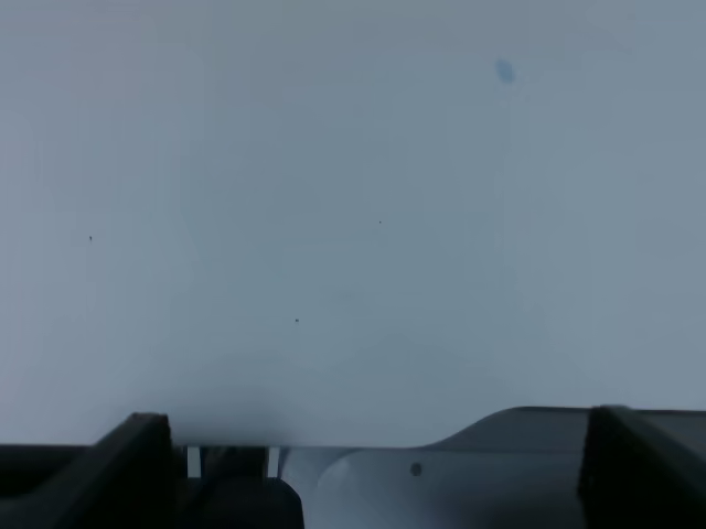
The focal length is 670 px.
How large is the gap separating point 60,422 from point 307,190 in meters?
0.16

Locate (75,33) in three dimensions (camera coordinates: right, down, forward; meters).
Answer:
(-0.118, -0.098, 0.281)

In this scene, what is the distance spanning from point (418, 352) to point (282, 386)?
0.07 metres

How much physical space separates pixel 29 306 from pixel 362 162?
167mm

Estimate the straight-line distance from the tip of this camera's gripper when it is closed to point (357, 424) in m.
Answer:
0.23

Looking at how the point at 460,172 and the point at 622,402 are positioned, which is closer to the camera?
the point at 460,172

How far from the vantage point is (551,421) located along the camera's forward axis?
367 millimetres

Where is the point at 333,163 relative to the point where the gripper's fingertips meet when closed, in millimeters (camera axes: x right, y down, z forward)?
(-15, -80, 190)

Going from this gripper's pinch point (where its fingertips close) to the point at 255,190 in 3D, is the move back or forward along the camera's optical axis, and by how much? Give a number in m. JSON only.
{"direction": "forward", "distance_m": 0.188}

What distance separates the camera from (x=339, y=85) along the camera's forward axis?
30.5 centimetres

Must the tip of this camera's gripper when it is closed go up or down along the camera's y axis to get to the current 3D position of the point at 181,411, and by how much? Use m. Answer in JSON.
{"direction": "down", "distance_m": 0.041}

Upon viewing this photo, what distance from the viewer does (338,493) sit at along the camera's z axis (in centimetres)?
35.7

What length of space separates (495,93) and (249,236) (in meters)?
0.13

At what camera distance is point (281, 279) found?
0.32m

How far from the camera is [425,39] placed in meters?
0.30

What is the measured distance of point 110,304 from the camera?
0.31 meters

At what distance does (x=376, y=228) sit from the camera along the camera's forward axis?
1.067ft

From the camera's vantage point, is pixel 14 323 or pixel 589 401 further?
pixel 589 401

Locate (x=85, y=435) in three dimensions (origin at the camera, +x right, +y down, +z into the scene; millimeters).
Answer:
(-133, 81, 327)

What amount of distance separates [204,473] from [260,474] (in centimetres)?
2.8

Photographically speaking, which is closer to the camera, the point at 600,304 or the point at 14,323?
the point at 14,323

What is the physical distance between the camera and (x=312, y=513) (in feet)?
1.17

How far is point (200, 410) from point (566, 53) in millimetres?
247

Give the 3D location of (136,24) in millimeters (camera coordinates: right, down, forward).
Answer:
(-94, -103, 284)

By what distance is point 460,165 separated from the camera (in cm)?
32.4
